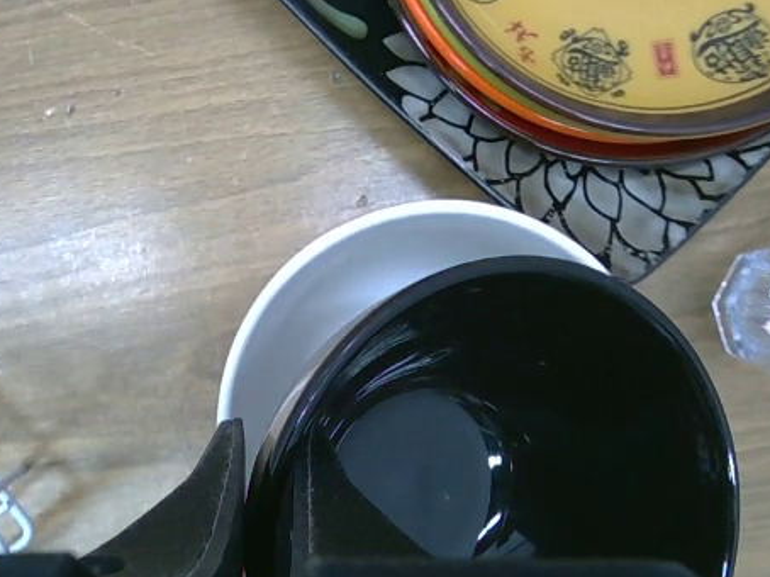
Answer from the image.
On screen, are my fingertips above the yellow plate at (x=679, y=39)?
no
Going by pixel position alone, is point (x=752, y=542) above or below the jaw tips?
below
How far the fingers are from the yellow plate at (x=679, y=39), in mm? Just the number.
161
